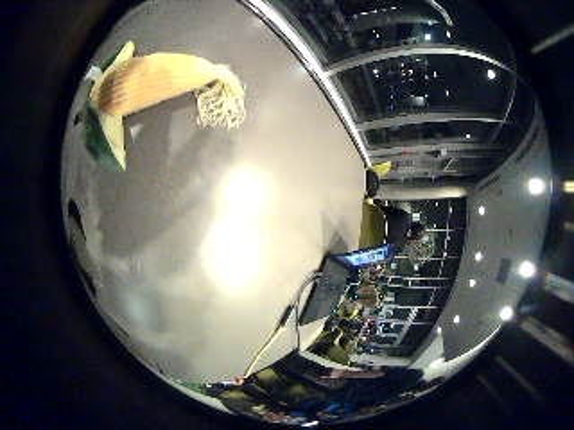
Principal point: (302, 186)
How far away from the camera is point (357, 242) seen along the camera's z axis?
2.592ft

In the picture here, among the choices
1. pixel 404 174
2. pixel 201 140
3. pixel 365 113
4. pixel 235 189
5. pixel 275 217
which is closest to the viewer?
pixel 201 140

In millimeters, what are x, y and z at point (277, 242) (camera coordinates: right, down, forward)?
(-56, 126, 252)

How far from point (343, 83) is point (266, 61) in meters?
2.040

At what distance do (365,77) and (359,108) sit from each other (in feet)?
1.965

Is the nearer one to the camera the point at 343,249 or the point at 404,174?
the point at 343,249

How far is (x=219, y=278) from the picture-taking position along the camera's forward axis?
0.149 meters

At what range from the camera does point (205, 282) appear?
130mm

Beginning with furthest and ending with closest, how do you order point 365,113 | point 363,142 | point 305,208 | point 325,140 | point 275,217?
point 363,142, point 365,113, point 325,140, point 305,208, point 275,217

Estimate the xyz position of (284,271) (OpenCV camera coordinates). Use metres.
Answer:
(-0.046, 0.205, 0.262)

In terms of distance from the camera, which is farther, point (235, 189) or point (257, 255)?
point (257, 255)

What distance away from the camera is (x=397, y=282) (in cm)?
384.4

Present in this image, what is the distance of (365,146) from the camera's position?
2.922 m

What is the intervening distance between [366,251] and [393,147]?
10.327 ft

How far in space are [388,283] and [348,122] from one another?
6037 millimetres

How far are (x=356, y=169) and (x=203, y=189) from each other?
72.7cm

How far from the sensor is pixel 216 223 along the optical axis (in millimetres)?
160

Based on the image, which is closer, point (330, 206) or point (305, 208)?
point (305, 208)

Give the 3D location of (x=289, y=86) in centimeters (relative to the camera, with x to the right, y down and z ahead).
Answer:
(-3.7, -22.7, 28.5)

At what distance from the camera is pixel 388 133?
2.721 meters

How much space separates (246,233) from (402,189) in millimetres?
5134

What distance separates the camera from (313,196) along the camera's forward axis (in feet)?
1.193

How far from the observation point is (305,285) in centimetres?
31.4
